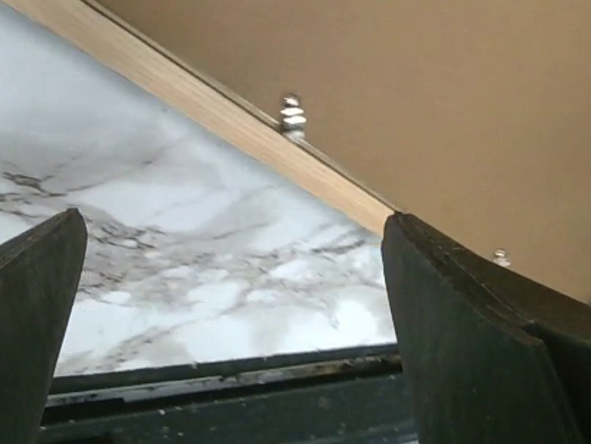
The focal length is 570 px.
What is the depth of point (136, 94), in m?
0.225
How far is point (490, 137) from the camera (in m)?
0.290
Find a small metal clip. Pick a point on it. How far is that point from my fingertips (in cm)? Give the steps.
Where the fingertips would meet: pixel (236, 228), depth ≈ 14.9 cm
Small metal clip: pixel (293, 120), depth ≈ 23.9 cm
Forward = object depth − fingertip depth = 23.9 − 14.9 = 9.0 cm
Right of the fingertips ≈ 2.0 cm
Down from the fingertips ≈ -3.4 cm
Distance = √(forward² + right² + down²) = √(9.0² + 2.0² + (-3.4)²) = 9.8 cm
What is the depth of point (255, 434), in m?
0.330
